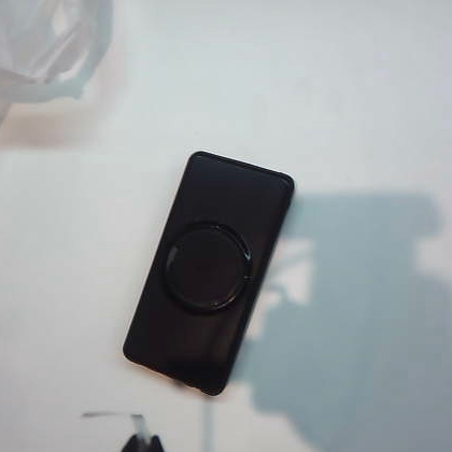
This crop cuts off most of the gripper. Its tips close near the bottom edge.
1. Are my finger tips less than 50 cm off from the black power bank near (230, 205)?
yes
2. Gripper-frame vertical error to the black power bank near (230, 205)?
4.8 cm down
